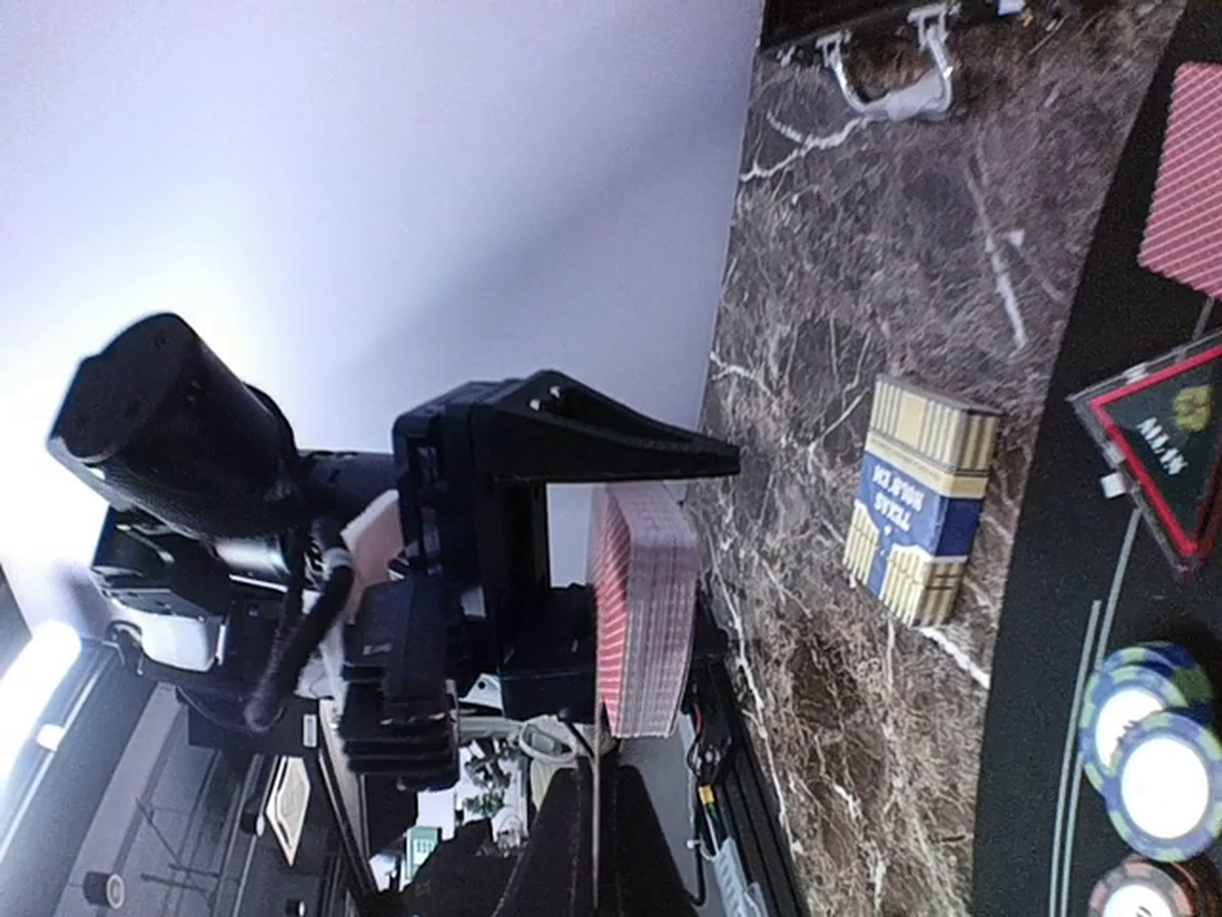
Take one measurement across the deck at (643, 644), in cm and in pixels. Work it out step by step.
True size ≈ 7.0 cm
Opposite edges: (643, 484), (643, 736)
Apparent size = 736 - 484 = 252 px
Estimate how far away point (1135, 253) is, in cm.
14.1
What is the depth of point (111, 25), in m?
0.41
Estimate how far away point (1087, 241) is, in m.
0.16
